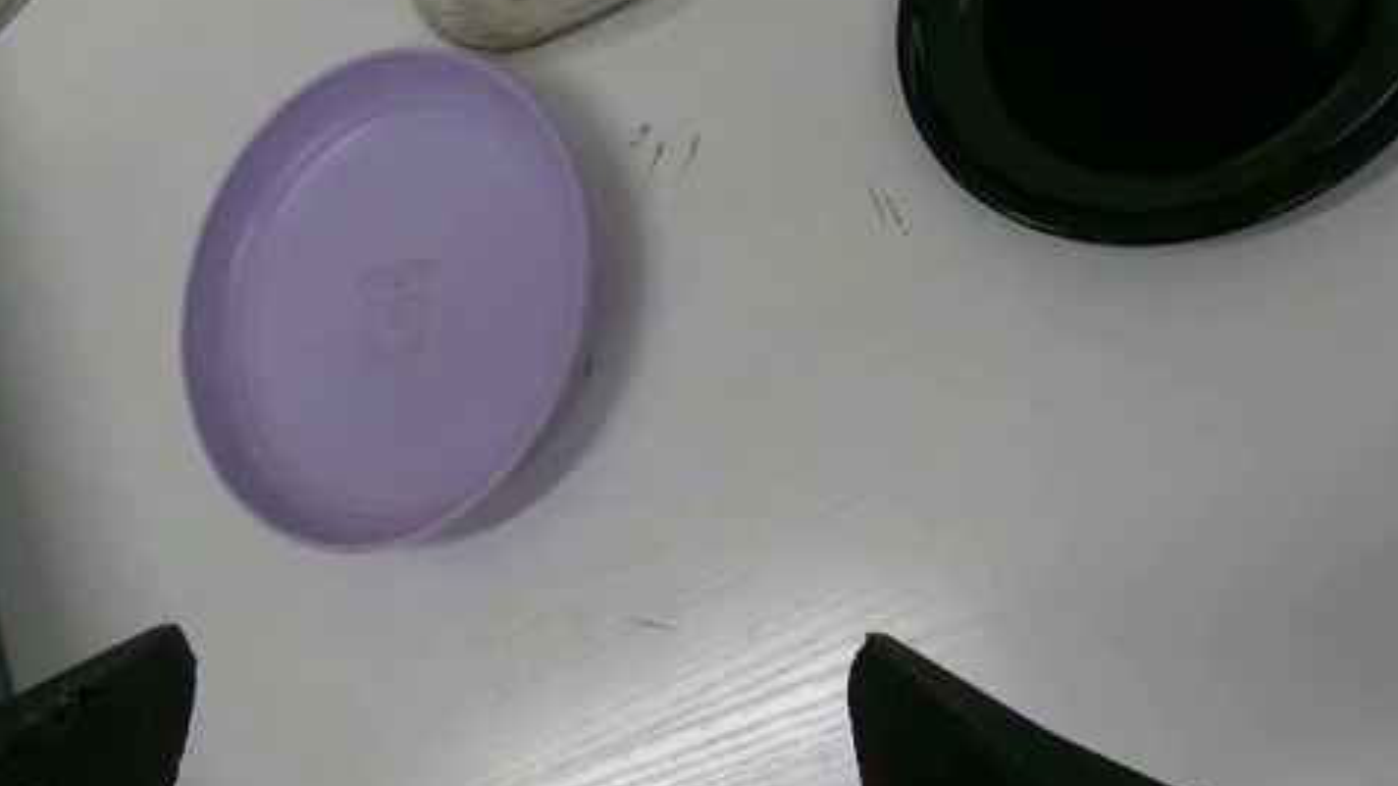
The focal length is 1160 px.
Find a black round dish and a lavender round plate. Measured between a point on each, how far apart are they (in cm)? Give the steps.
Black round dish: at (1178, 16), depth: about 33.1 cm
Lavender round plate: at (389, 281), depth: about 47.0 cm
Difference in the image plane: about 25.3 cm
Depth difference = 47.0 - 33.1 = 13.9 cm
Total distance = sqrt(difference in the image plane^2 + depth difference^2) = sqrt(25.3^2 + 13.9^2) = 28.9 cm
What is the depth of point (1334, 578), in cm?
30.7
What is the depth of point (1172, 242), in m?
0.323
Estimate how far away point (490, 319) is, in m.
0.444
